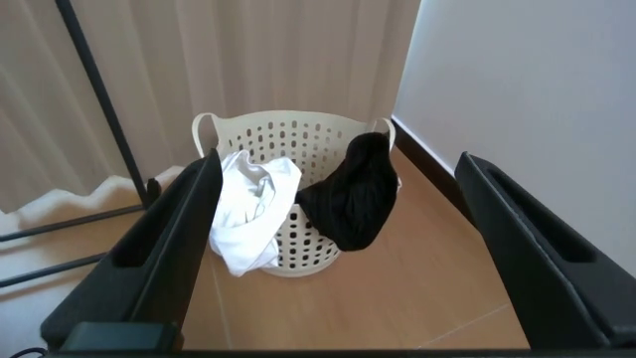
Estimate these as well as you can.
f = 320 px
How far does the point at (459, 138) lie from the point of view of this shot?
A: 25.2 cm
B: 12.2 cm
C: 106.1 cm
D: 51.7 cm

C

How far away from the viewer does the point at (161, 32) sit?
A: 84.5 cm
B: 45.9 cm
C: 25.0 cm
D: 155.4 cm

A

Which object, the point at (408, 76) or the point at (174, 125), has more distance to the camera?
A: the point at (408, 76)
B: the point at (174, 125)

A

In this picture, how far from the camera is the point at (99, 228)?
A: 95.8 cm
B: 48.9 cm

A

Range to the point at (390, 231)?
A: 100.7 cm
B: 219.7 cm

A

what is distance of the point at (259, 43) to the camera
A: 94.3 cm
B: 50.2 cm

A

